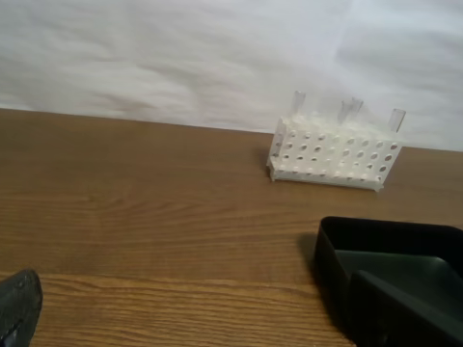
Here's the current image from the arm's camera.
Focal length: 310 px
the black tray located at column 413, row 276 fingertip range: 357 millimetres
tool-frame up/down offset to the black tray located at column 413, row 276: down by 179 millimetres
